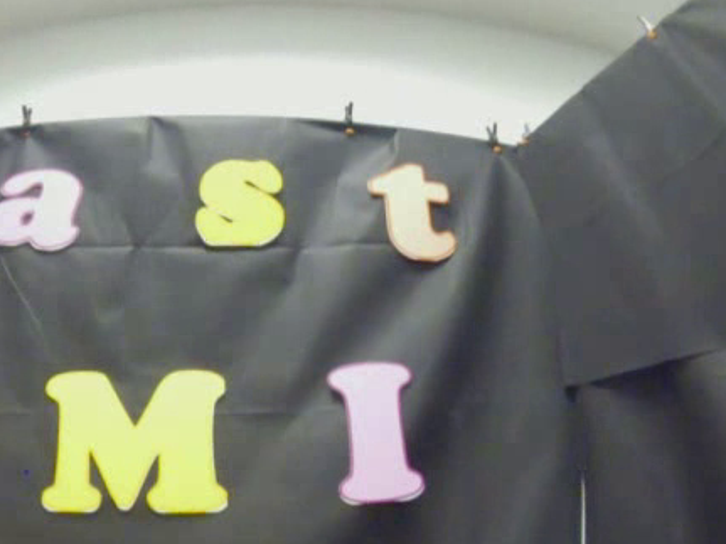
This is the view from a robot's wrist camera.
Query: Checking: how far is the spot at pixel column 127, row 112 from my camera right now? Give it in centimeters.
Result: 144.5 cm
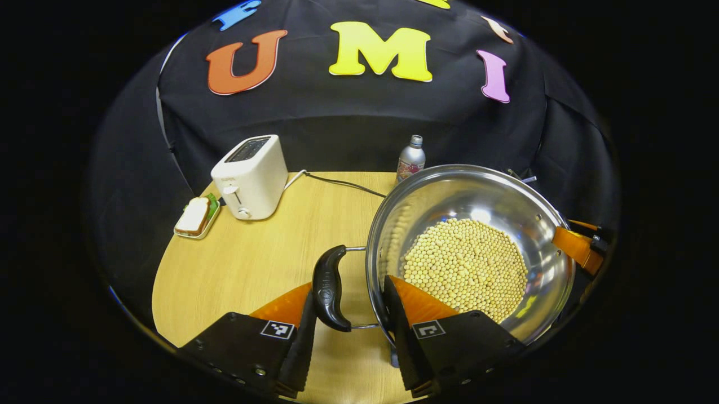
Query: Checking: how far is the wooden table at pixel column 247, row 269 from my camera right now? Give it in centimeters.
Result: 28.3 cm
